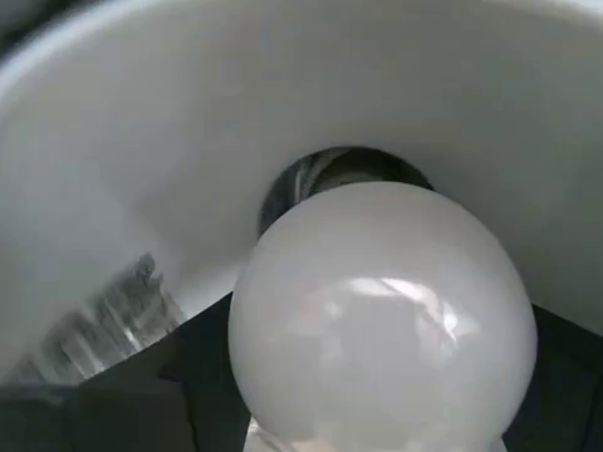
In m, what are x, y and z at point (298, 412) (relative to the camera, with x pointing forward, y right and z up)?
(0.060, 0.000, -0.028)

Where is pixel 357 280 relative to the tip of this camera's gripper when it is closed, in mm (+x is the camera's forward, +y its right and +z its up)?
(-49, -10, 11)

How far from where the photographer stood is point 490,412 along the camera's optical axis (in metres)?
0.059

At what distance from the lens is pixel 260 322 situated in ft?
0.208

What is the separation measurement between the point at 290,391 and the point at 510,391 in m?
0.034

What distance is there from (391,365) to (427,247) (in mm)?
18

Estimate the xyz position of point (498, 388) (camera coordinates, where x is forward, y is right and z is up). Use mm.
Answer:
(59, 30, -24)

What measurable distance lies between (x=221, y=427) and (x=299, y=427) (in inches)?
0.75

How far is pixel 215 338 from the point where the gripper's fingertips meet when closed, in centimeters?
4.8

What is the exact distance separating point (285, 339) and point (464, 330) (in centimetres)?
2.6

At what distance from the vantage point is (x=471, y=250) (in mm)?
63

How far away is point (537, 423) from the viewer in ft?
0.227

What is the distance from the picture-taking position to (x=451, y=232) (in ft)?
0.210

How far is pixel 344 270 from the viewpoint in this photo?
0.060 m

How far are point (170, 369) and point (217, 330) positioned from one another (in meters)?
0.014

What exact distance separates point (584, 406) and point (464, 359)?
2.0 centimetres

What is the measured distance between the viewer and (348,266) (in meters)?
0.060

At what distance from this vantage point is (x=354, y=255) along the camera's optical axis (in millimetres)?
61

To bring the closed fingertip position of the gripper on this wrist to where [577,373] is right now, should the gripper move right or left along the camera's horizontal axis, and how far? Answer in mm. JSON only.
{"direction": "right", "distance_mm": 24}

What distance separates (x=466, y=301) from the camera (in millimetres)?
59

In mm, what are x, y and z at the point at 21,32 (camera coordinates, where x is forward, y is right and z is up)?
(111, -73, 51)
